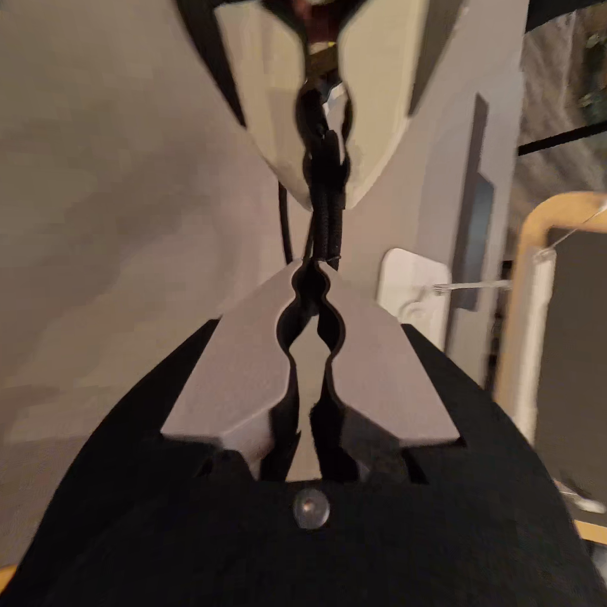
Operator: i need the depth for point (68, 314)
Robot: About 235 millimeters from the camera.
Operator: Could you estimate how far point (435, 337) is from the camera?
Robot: 513 millimeters from the camera.
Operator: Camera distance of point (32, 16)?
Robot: Around 212 millimeters.
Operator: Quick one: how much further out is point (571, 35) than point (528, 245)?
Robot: Point (571, 35) sits 2276 millimeters further back.
